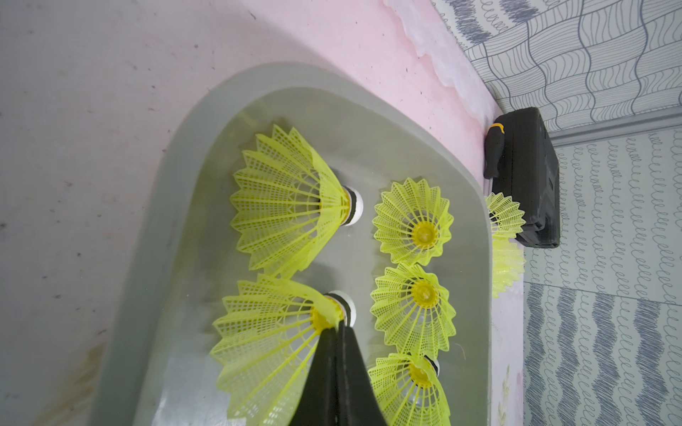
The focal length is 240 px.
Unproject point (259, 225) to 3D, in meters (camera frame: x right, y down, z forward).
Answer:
(-0.040, 0.009, 0.127)

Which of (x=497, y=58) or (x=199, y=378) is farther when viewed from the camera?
(x=497, y=58)

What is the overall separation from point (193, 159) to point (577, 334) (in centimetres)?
77.3

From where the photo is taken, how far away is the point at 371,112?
0.379 feet

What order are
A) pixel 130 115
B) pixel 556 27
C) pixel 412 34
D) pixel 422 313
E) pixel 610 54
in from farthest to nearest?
pixel 610 54, pixel 556 27, pixel 412 34, pixel 422 313, pixel 130 115

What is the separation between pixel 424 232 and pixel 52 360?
0.684ft

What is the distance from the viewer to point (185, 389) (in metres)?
0.111

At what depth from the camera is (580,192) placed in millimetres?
557

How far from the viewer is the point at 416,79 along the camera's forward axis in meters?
0.262

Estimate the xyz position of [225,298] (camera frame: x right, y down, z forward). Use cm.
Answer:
(-5.6, 4.3, 12.1)

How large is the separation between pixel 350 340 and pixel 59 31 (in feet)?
0.505

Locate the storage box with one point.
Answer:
(180, 155)

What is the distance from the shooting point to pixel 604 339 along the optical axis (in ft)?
1.604

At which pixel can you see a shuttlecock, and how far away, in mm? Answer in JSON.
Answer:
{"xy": [265, 332], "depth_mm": 119}

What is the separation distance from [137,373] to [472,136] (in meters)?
0.426

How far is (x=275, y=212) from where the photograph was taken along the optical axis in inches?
4.97

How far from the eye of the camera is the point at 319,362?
0.248 ft

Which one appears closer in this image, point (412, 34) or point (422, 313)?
point (422, 313)

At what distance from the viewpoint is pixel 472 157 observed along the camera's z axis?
36.4 cm
